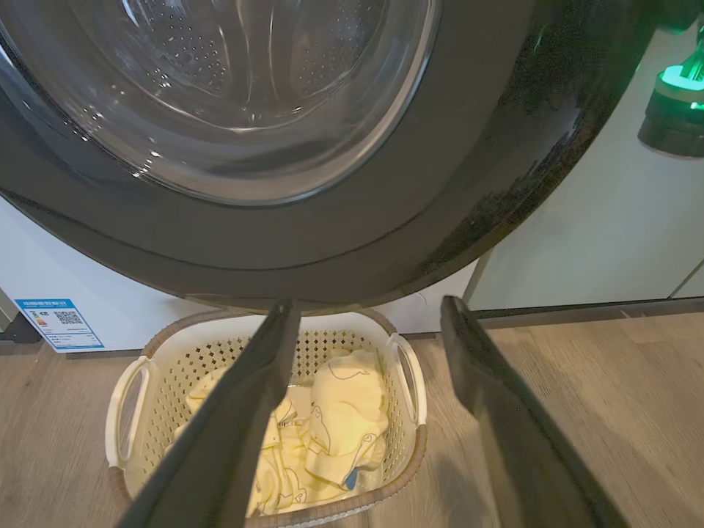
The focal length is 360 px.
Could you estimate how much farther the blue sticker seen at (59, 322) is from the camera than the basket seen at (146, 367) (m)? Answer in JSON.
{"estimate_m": 0.087}
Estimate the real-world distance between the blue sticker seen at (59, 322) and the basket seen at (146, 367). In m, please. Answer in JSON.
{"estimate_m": 0.191}
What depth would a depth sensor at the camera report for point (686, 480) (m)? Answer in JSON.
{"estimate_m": 0.472}
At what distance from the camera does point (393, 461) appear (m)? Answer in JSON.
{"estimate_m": 0.396}
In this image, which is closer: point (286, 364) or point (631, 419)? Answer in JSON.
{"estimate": "point (286, 364)"}
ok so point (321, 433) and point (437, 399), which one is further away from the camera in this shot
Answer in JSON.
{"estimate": "point (437, 399)"}
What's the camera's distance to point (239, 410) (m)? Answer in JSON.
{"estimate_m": 0.073}
